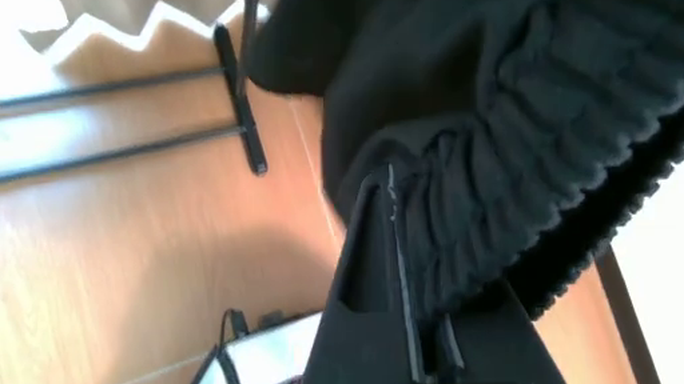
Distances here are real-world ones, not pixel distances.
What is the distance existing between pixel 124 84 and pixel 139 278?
1.566 feet

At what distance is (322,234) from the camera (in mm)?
1163

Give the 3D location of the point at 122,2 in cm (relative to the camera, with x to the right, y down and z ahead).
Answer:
(-46.5, -40.4, 96.7)

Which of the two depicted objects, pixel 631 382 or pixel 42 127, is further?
pixel 631 382

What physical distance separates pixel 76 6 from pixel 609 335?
5.595ft

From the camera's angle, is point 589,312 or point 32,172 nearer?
point 32,172

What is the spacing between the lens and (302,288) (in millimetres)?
1117

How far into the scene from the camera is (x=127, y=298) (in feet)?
3.356

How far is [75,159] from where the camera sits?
1.050 meters

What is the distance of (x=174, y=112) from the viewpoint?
3.734ft

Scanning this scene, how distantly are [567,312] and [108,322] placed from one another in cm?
125.7

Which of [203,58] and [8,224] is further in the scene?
[203,58]

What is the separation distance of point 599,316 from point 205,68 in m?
1.395

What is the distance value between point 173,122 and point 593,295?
135.2 cm

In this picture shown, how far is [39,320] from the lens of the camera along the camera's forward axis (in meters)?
0.975

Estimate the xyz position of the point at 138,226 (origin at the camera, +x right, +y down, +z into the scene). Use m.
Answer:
(-0.476, 0.080, 1.059)

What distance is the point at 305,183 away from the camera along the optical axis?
1182 millimetres

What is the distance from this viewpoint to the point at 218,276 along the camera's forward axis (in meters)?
1.076

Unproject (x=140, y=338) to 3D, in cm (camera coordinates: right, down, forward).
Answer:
(-45.1, 33.0, 101.0)

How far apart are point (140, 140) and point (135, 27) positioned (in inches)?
10.71

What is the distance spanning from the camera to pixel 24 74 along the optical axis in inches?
41.95
